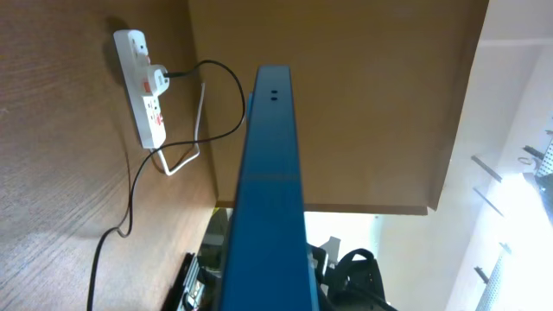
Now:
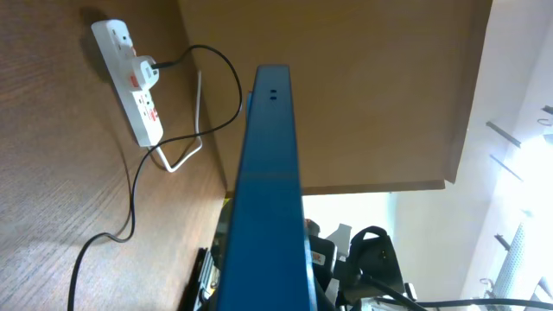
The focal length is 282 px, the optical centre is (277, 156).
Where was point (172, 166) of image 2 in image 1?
[170, 169]
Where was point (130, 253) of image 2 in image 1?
[123, 248]
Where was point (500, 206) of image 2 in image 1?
[481, 239]
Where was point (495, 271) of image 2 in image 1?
[473, 304]
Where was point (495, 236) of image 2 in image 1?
[475, 268]
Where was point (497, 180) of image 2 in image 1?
[479, 214]
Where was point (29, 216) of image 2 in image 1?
[42, 201]
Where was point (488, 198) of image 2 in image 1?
[470, 230]
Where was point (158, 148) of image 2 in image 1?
[159, 151]
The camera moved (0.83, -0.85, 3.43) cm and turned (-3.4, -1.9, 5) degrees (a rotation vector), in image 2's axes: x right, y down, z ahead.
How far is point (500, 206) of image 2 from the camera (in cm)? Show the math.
In image 1: (481, 239)
Lens distortion: small
With the camera's turn undone = (481, 239) rotated by (3.4, 1.9, -5) degrees = (498, 204)
Parallax in x = 498 - 500 = -2 px, too small to triangulate
Depth by eye ~ 264.6 cm
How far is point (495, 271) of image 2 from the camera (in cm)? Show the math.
In image 1: (473, 304)
Lens distortion: small
With the camera's turn undone = (473, 304) rotated by (3.4, 1.9, -5) degrees = (493, 269)
Parallax in x = 493 - 495 = -2 px, too small to triangulate
Depth by eye ~ 285.3 cm
